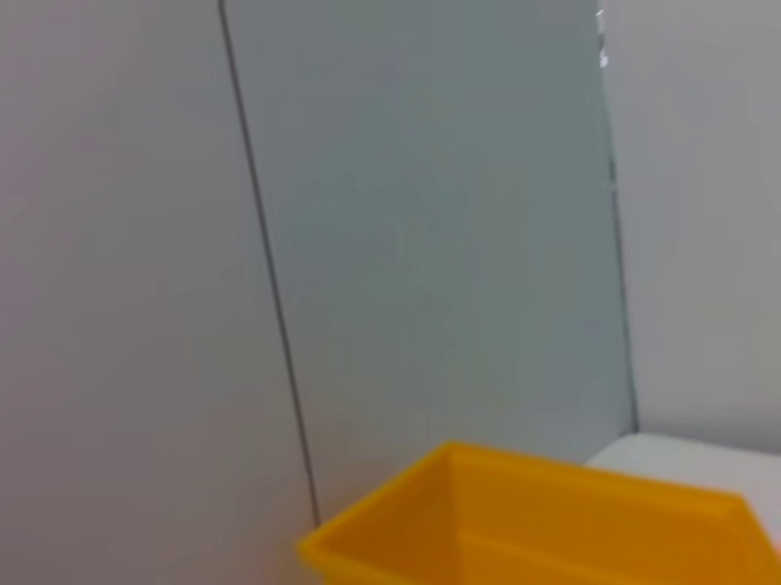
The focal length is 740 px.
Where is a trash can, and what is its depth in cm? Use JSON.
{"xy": [549, 523], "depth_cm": 45.1}
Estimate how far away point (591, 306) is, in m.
0.698
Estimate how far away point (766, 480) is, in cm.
62.6
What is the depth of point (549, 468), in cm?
45.0
